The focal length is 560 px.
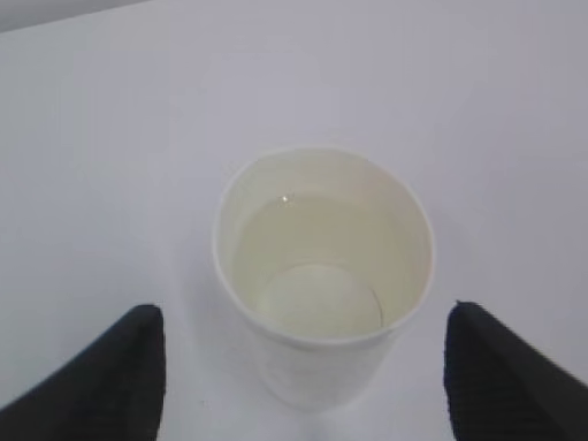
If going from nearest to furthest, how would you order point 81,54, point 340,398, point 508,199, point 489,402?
point 489,402 → point 340,398 → point 508,199 → point 81,54

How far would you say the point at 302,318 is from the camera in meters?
0.25

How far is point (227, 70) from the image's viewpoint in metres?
0.36

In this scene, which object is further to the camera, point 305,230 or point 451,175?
point 451,175

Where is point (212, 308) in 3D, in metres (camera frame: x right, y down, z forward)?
(-0.037, 0.039, 0.257)

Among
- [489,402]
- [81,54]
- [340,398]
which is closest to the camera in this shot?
[489,402]

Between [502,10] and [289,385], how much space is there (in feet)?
1.00

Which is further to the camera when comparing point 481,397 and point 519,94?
point 519,94

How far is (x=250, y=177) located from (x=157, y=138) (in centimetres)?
14.0

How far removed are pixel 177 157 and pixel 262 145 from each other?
0.156ft

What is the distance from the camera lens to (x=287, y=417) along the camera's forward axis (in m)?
0.23

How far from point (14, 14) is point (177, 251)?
0.818 feet

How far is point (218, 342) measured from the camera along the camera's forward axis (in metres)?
0.25

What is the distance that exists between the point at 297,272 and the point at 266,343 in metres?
0.09

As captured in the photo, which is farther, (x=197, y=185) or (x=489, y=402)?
(x=197, y=185)

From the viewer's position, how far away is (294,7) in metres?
0.40

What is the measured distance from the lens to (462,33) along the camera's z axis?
0.37 meters

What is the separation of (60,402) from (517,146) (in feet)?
0.93

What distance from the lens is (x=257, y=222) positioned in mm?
211

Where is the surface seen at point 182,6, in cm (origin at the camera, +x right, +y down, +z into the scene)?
(-8.0, -15.3, 40.2)

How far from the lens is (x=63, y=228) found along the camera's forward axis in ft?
0.94

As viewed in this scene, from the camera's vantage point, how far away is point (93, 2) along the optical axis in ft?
1.36

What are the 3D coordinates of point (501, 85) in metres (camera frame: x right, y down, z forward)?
(0.125, -0.081, 0.339)
